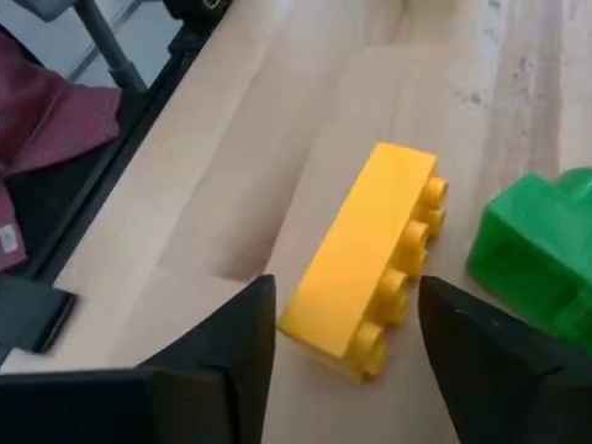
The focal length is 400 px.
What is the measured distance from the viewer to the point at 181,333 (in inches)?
5.64

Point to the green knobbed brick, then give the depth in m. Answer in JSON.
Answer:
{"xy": [569, 278], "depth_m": 0.093}

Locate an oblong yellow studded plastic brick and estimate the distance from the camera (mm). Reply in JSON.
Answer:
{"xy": [366, 267], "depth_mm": 103}

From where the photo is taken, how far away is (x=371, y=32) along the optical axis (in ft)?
0.67

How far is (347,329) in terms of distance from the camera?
95 mm

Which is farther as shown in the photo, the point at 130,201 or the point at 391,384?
the point at 130,201

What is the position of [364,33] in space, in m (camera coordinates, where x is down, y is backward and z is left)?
(-0.097, -0.204, -0.035)

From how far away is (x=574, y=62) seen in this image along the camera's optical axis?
158mm

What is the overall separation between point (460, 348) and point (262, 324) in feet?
0.14

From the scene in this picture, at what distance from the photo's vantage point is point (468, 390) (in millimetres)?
78

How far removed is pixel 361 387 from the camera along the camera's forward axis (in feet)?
0.38

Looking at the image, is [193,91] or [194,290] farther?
[193,91]

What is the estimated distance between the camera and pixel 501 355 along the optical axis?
6.6 centimetres

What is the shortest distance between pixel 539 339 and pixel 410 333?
5.6 centimetres

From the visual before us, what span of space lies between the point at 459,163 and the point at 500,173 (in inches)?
0.58

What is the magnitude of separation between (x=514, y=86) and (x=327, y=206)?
92 mm

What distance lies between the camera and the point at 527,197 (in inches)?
3.92

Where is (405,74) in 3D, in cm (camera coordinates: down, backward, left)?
(-6.7, -18.0, -5.0)

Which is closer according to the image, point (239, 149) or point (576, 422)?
point (576, 422)
